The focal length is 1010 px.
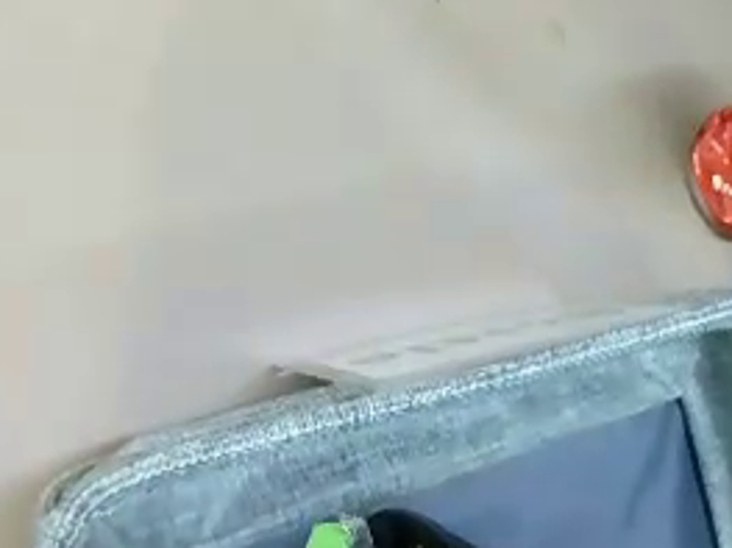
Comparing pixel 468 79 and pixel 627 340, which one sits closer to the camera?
pixel 627 340

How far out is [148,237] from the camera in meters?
0.333

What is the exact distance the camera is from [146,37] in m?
0.348

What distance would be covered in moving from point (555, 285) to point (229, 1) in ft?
0.539

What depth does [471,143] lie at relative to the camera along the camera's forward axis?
0.386 metres

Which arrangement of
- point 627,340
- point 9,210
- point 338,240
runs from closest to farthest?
1. point 627,340
2. point 9,210
3. point 338,240

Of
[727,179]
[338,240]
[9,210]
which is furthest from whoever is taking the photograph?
[727,179]

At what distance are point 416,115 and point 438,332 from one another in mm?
84

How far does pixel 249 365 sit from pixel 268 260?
0.122ft

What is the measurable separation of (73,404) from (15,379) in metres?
0.020

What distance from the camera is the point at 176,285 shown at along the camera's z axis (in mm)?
334

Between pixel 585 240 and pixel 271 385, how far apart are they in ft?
0.466

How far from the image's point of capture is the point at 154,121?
0.343 m

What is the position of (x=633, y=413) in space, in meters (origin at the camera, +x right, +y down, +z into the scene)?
(0.101, 0.053, 0.373)

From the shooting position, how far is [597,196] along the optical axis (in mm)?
402

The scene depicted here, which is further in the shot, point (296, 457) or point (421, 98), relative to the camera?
point (421, 98)

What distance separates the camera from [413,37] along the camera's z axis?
387mm

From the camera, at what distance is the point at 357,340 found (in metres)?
0.352

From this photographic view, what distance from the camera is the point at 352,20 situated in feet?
1.242

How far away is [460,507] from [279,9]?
0.634 ft

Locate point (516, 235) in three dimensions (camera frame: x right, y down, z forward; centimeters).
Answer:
(5.8, -1.5, 38.5)

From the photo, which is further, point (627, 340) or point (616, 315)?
point (616, 315)

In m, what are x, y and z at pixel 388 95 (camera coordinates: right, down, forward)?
(0.008, -0.067, 0.378)
